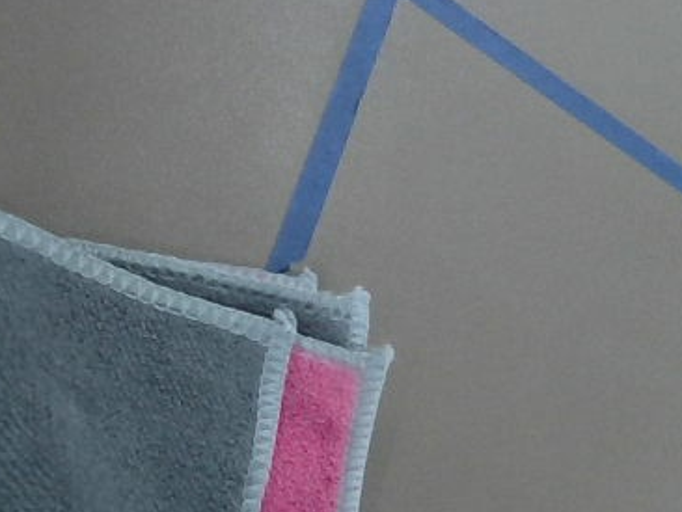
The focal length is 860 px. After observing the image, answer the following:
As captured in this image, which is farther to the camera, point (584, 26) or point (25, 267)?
point (584, 26)

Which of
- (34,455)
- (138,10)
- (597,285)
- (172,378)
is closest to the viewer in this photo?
(34,455)

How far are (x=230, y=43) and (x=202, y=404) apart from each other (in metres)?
0.103

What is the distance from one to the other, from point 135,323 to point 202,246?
35 millimetres

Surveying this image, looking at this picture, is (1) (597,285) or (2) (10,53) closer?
(2) (10,53)

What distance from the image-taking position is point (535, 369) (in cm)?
27.8

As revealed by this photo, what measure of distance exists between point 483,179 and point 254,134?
0.268 feet

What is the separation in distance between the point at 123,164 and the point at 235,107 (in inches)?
1.51

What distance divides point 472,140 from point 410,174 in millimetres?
29

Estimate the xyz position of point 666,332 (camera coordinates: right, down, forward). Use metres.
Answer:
(0.115, 0.027, 0.315)

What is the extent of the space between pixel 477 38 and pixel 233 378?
5.99 inches

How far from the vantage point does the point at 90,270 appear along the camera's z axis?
193 millimetres

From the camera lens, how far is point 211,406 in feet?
0.652

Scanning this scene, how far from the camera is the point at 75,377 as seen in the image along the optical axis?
0.618 ft

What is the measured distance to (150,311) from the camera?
0.197 metres

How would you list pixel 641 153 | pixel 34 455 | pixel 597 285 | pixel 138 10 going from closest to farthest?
pixel 34 455 → pixel 138 10 → pixel 597 285 → pixel 641 153

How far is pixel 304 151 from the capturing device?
24.8cm

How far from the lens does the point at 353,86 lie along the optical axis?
261mm

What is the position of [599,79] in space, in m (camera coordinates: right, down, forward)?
(0.092, -0.063, 0.319)

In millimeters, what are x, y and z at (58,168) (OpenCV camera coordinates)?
(-69, -21, 207)

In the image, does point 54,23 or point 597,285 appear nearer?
point 54,23

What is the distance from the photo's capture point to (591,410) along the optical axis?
28.9 centimetres

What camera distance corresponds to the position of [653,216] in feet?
1.055
